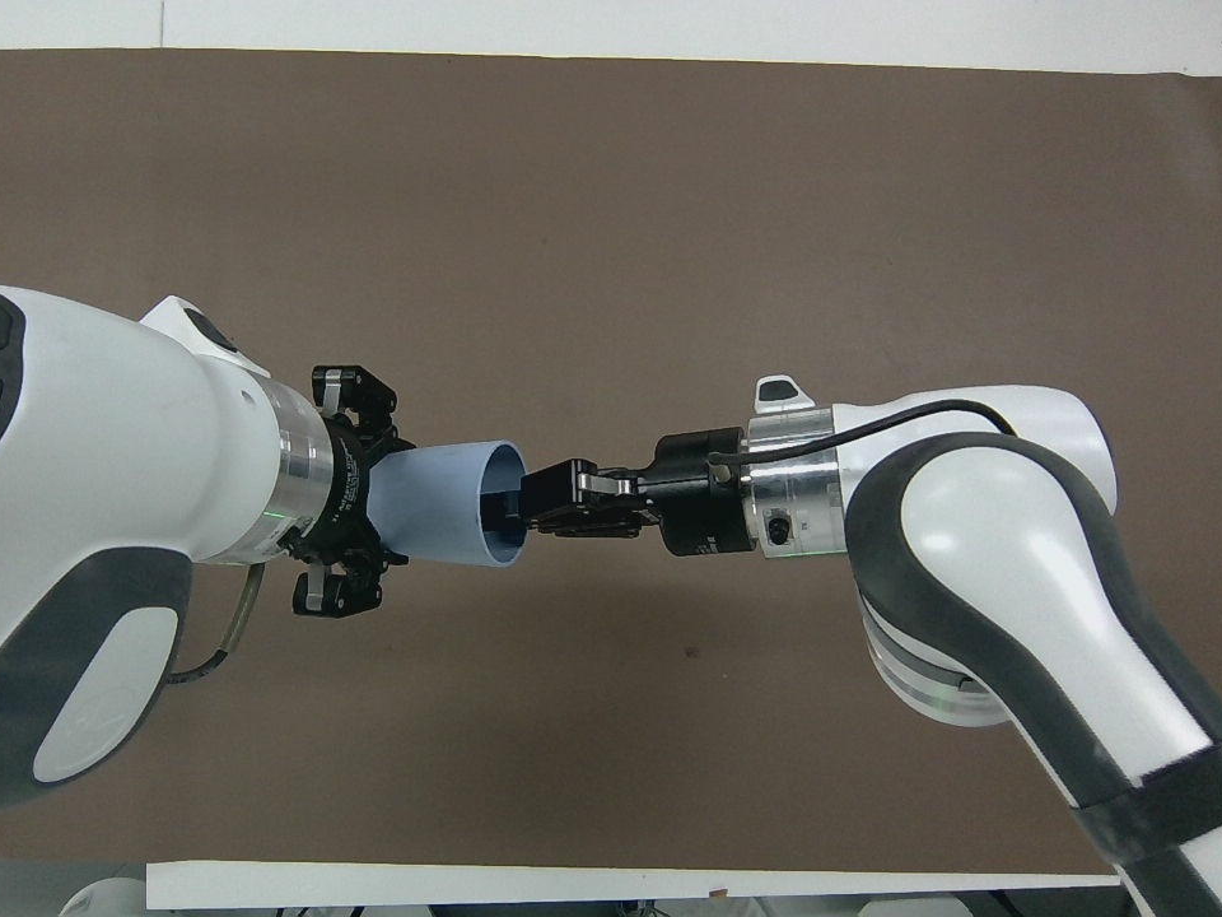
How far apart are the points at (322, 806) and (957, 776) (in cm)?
60.3
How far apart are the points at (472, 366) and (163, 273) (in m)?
0.319
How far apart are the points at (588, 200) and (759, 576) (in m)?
0.411
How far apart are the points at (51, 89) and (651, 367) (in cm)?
67.1
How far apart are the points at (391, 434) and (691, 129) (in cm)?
53.5
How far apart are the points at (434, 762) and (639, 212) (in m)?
0.576
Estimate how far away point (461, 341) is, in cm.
86.3
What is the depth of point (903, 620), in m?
0.353
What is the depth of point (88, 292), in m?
0.858
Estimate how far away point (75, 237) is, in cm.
87.0
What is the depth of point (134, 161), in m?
0.877
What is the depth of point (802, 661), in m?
0.839
